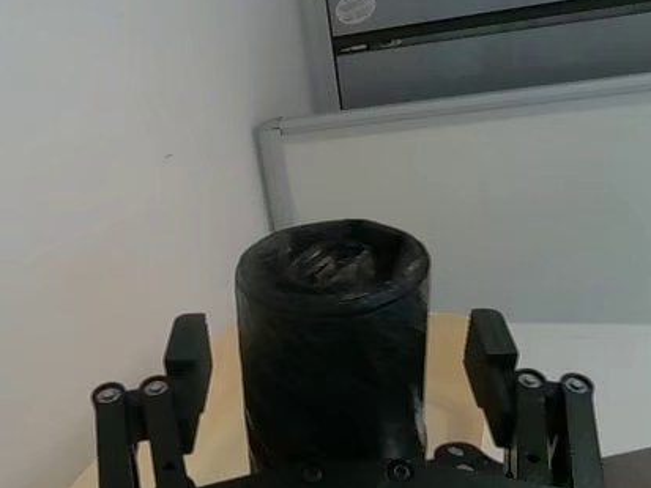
Would you say the surface at <54, 403> or the surface at <300, 40> is farther from the camera?
Answer:
surface at <300, 40>
Give me the range from the camera to the surface at <438, 90>. I need it in cm.
Answer:
113.0
Say the depth of the surface at <136, 205>. I need it in cm.
Answer:
59.4
distance the surface at <136, 205> and the surface at <360, 35>
I need it in cm.
Answer:
68.1
Which lies at a shorter distance from the camera: the surface at <85, 482> or the surface at <21, 13>?
Answer:
surface at <85, 482>
How far apart are the surface at <54, 403> and the surface at <85, 482> in real space, point to point in cm?
Answer:
9.8
From this vantage point, how far off is the surface at <360, 35> in cm?
Answer:
113.3
